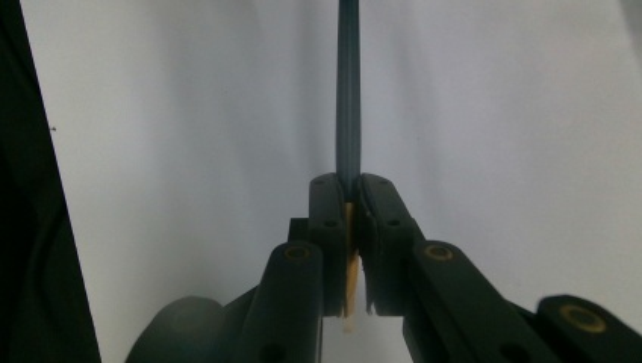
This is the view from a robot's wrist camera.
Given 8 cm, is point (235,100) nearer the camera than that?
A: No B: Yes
A
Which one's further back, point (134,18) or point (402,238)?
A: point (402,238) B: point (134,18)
B
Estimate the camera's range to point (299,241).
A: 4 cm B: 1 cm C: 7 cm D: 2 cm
C
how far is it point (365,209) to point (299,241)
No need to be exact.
2 cm
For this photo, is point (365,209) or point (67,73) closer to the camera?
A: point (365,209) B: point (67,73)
A
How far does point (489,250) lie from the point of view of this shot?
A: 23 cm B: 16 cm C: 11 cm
B
